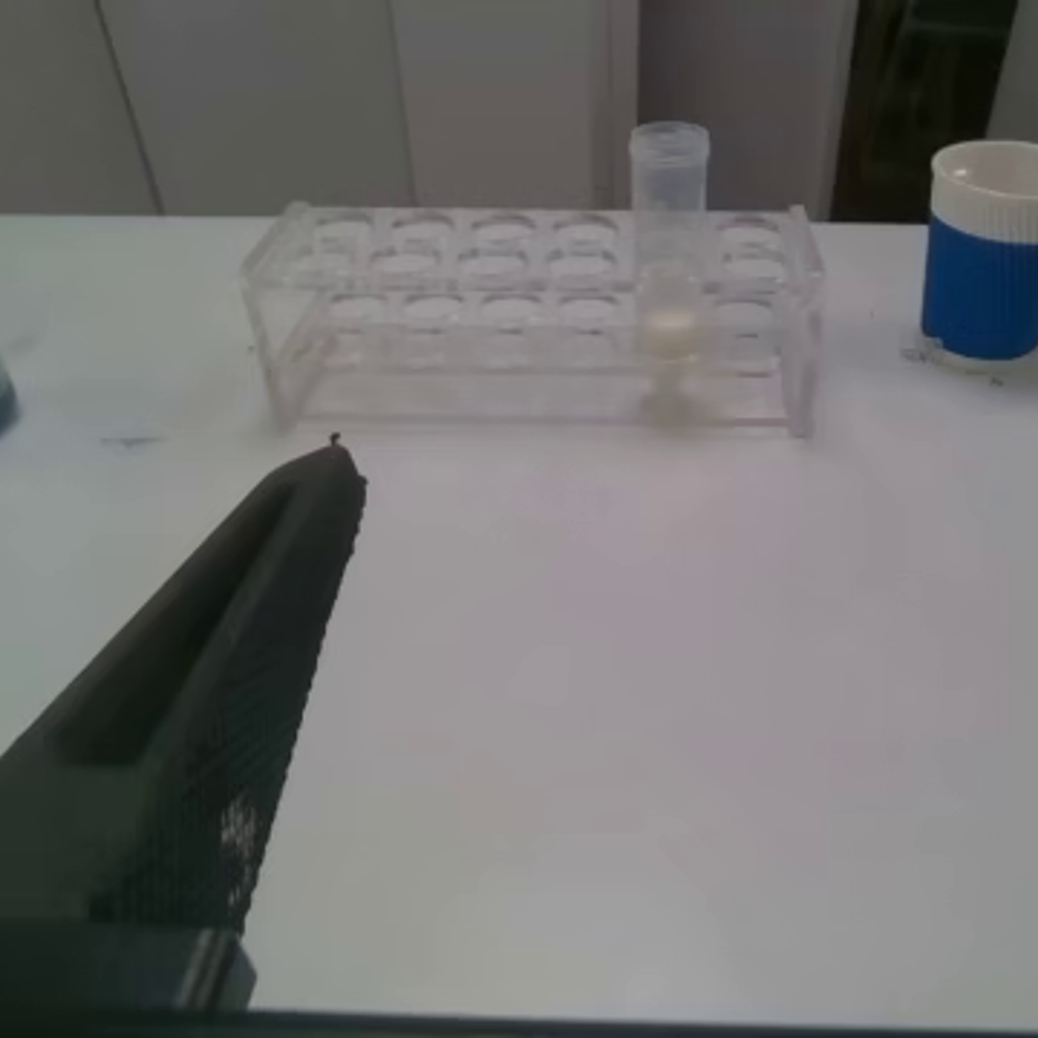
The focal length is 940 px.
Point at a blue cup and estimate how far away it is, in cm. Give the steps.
Pixel: (1019, 191)
Opposite edges: (1008, 361), (1022, 142)
Size in pixels = sqrt((1022 - 1008)^2 + (361 - 142)^2) = 219 px
Physical size: about 10.4 cm
Depth = focal length * physical size / size in pixels = 940 * 10.4 / 219 = 44.6 cm
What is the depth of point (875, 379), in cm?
45.3
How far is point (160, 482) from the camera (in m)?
0.387
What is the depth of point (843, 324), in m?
0.496
